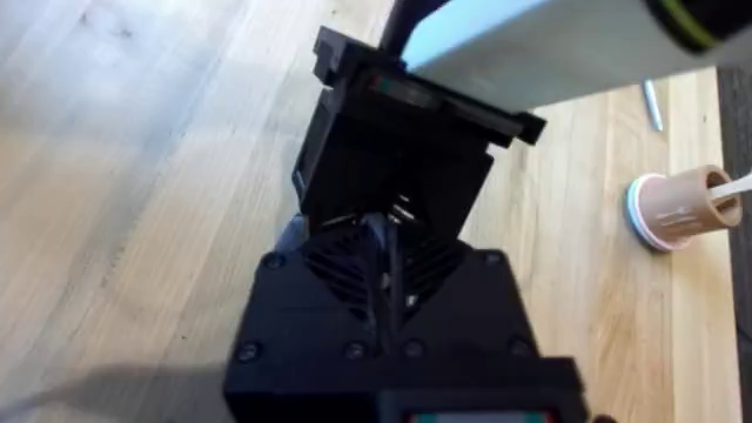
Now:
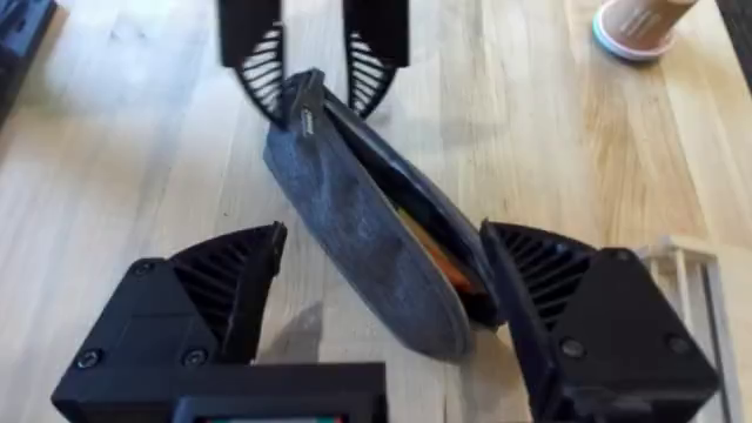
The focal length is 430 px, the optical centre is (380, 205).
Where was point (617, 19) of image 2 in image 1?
[656, 205]
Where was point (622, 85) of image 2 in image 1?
[637, 270]
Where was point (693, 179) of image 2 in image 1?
[675, 396]
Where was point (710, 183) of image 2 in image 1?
[687, 405]
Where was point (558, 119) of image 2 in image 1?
[575, 295]
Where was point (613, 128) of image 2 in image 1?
[621, 320]
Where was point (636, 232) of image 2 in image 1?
out of view
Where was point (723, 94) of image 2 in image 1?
[713, 306]
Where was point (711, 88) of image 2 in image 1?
[706, 296]
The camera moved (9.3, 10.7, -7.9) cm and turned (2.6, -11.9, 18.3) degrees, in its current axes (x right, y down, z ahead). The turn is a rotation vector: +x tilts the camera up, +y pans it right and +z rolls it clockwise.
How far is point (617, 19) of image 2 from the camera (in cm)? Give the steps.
Match in image 1: (656, 205)
Lens distortion: small
Without the rotation = (656, 205) rotated by (-2.6, 11.9, -18.3) degrees = (787, 108)
Shift in x = 787 − 617 = 170 px
Pixels from centre = 787 − 380 = 407 px
Depth = (focal length × move right − pixels from centre × move ahead) / shift = (430 × 9.3 − 407 × (-7.9)) / 170 = (3999 − (-3215.3)) / 170 = 7214.3 / 170 = 42.4 cm
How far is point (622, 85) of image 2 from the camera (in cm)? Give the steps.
Match in image 1: (637, 270)
Lens distortion: small
Without the rotation = (637, 270) rotated by (-2.6, 11.9, -18.3) degrees = (791, 188)
Shift in x = 791 − 622 = 169 px
Pixels from centre = 791 − 380 = 411 px
Depth = (focal length × move right − pixels from centre × move ahead) / shift = (430 × 9.3 − 411 × (-7.9)) / 169 = (3999 − (-3246.9)) / 169 = 7245.9 / 169 = 42.9 cm
